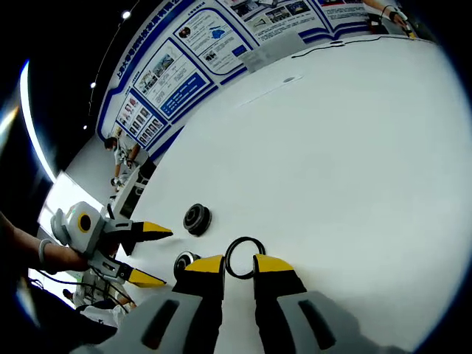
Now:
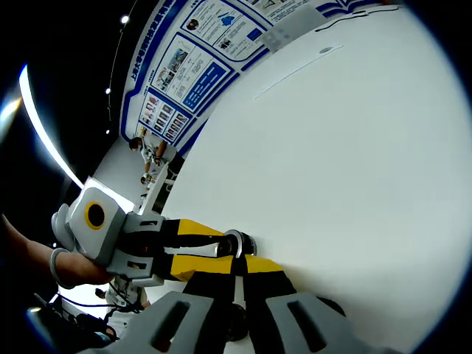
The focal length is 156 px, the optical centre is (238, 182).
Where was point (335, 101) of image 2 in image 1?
[276, 124]
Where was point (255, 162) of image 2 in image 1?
[215, 164]
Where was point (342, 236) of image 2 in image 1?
[259, 202]
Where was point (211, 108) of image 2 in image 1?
[186, 117]
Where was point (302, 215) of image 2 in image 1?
[239, 193]
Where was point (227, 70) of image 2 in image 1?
[207, 82]
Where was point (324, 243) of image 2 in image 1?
[249, 207]
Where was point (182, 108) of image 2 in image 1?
[159, 113]
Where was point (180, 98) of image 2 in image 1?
[158, 103]
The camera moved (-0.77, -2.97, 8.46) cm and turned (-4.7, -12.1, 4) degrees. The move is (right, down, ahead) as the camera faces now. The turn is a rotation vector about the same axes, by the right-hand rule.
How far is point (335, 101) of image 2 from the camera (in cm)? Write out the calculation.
Match in image 1: (276, 124)
Lens distortion: too large to triangulate
Estimated depth ≈ 14.5 cm
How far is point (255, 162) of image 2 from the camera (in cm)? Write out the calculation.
Match in image 1: (215, 164)
Lens distortion: small
Corrected for the turn = (215, 164) rotated by (4.7, 12.1, -4) degrees = (246, 152)
Disparity in y = 152 - 162 = -10 px
Pixels from centre = 152 - 182 = -30 px
Depth = (focal length × move down - pixels from centre × move ahead) / disparity = (156 × (-2.97) - (-30) × 8.46) / (-10) = (-463.32 - (-253.8)) / (-10) = -209.52 / (-10) = 21.0 cm
